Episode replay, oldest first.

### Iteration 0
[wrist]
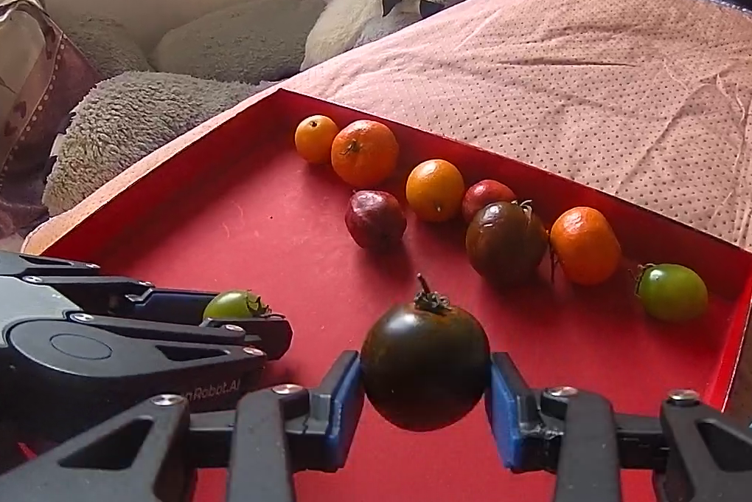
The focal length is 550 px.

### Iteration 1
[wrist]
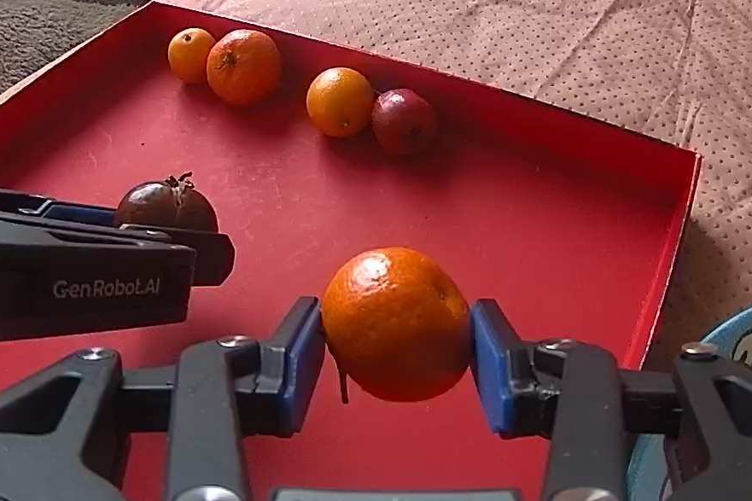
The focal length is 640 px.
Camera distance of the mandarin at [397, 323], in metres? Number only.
0.122
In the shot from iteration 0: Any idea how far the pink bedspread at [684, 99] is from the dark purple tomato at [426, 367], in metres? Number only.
0.358
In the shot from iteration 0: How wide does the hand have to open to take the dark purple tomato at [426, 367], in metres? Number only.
0.032
